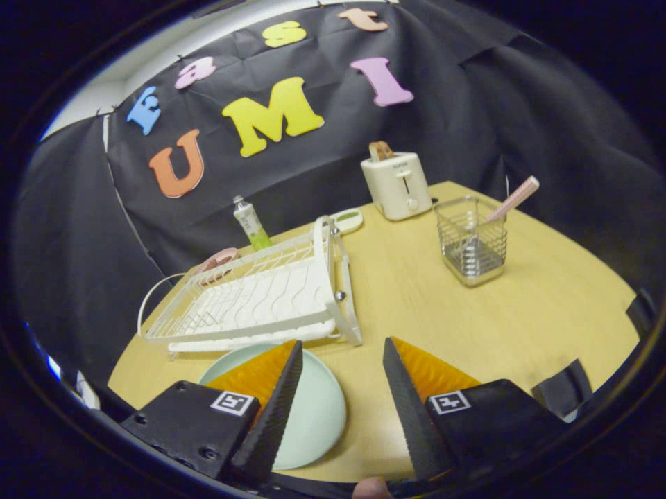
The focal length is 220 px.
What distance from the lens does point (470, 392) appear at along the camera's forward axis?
0.06m

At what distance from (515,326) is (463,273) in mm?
108

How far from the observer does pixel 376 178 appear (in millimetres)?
498

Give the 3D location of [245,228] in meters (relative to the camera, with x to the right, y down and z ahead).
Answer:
(-0.264, -0.074, 0.634)

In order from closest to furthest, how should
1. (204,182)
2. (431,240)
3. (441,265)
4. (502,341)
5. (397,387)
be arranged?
(397,387), (502,341), (441,265), (431,240), (204,182)

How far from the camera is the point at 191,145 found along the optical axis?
0.70 meters

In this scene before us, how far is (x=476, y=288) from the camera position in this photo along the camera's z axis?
0.24m

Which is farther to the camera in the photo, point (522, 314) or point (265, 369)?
point (522, 314)

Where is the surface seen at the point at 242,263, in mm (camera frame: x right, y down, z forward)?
(-208, 36, 483)

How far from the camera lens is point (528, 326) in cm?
15.4

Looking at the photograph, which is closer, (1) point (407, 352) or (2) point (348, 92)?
(1) point (407, 352)

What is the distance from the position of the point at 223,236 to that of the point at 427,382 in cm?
100.0

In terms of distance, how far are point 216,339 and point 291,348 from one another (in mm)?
189

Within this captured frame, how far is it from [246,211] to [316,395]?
574mm

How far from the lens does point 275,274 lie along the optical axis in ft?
1.59

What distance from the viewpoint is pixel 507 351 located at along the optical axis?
14.4 centimetres

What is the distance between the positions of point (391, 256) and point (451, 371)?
1.049ft

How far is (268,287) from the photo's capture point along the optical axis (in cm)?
43.9

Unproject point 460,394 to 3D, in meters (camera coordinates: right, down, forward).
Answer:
(0.050, 0.066, 0.058)

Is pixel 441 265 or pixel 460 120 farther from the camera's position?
pixel 460 120

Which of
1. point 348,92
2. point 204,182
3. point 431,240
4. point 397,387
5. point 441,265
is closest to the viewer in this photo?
point 397,387

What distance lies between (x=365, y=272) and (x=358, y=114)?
68.1 centimetres

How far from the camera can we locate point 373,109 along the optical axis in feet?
2.15
